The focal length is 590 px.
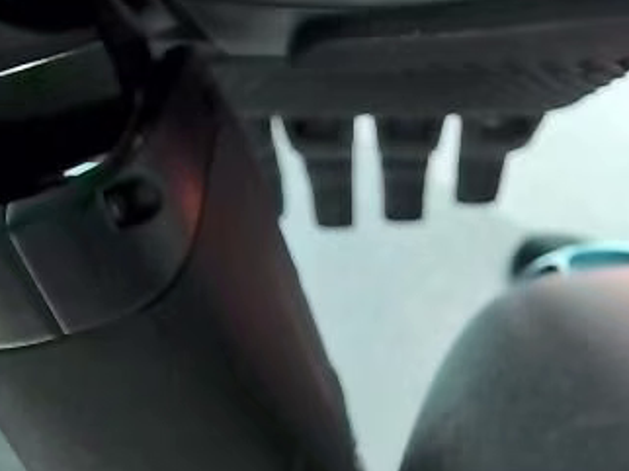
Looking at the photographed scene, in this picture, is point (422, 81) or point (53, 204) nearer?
point (53, 204)

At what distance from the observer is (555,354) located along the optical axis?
91 millimetres

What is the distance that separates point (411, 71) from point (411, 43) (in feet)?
0.04

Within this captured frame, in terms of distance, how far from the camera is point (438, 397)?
10.1cm

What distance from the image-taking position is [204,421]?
61 mm

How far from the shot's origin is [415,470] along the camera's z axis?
8.9 centimetres

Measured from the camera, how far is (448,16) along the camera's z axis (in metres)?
0.06

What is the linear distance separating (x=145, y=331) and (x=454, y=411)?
5.8 cm

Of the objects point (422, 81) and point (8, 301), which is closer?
point (8, 301)

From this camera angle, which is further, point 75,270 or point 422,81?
point 422,81

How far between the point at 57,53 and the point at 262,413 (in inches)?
1.58

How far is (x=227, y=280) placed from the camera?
0.06 metres

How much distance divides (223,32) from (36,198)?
2.4cm

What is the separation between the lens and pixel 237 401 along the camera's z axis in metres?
0.06

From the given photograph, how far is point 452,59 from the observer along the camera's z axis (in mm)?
63

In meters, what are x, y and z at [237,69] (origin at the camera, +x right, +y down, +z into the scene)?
(-0.009, -0.019, 0.071)

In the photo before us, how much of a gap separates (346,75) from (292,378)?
0.04 metres

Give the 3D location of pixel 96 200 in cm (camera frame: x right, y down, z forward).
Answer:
(-1.9, -0.3, 5.2)

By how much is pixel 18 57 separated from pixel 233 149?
21 mm

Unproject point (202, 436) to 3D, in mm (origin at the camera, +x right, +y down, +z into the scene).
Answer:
(-12, 22, 62)

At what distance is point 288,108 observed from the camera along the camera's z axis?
8.6 cm
